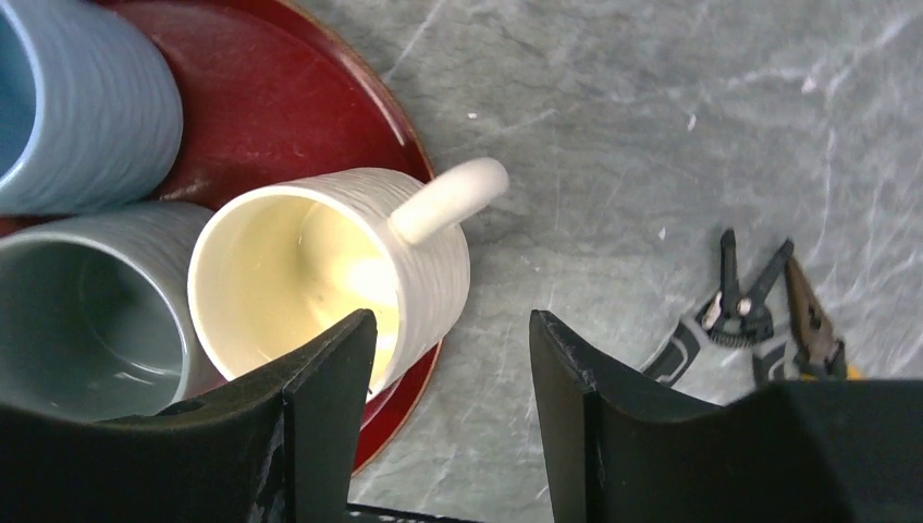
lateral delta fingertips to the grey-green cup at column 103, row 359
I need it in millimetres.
183 millimeters to the left
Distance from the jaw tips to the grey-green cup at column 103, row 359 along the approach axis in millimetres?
34 millimeters
